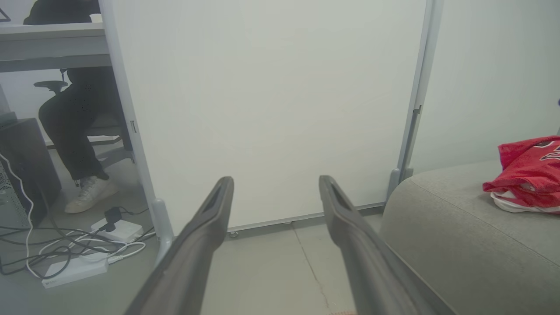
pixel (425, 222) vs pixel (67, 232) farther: pixel (67, 232)
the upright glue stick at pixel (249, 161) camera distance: no upright glue stick visible
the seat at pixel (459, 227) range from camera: 434 mm
